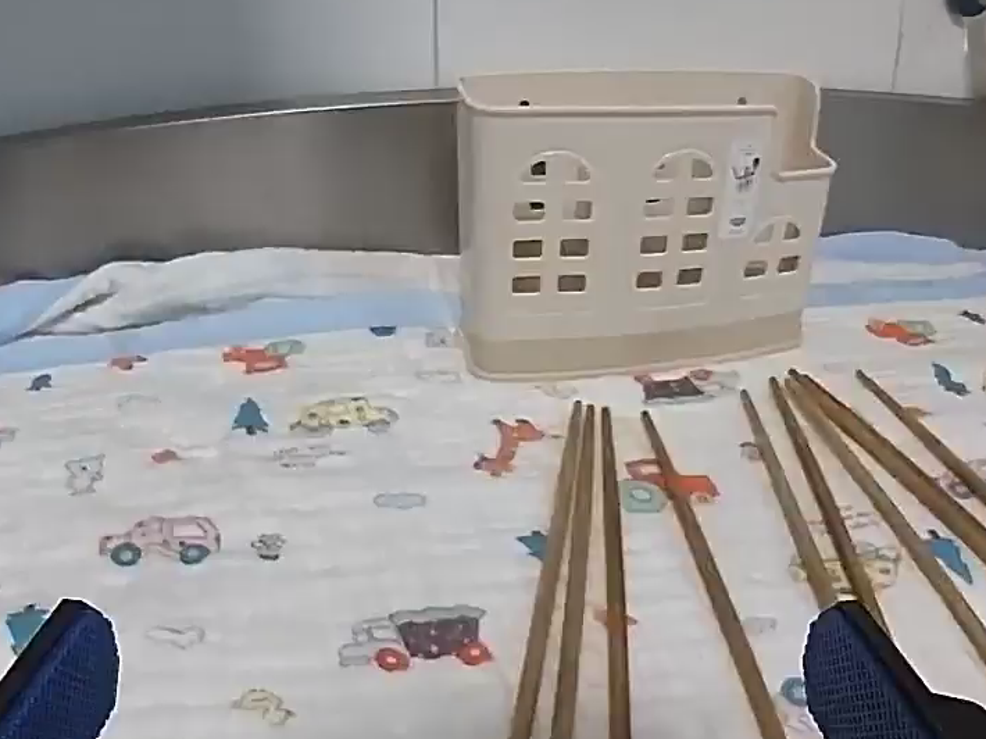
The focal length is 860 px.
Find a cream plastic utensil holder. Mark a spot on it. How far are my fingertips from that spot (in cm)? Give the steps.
Where the fingertips would meet: pixel (458, 590), depth ≈ 13.1 cm
Cream plastic utensil holder: pixel (640, 228), depth ≈ 39.8 cm
Ahead = object depth - fingertip depth = 39.8 - 13.1 = 26.7 cm
Right of the fingertips ≈ 8.6 cm
Down from the fingertips ≈ -10.1 cm
Total distance = √(ahead² + right² + down²) = √(26.7² + 8.6² + (-10.1)²) = 29.8 cm
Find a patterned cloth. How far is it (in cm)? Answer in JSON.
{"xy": [175, 471], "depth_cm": 37.5}
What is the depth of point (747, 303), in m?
0.437
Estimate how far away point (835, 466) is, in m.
0.370
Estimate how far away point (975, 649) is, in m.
0.273
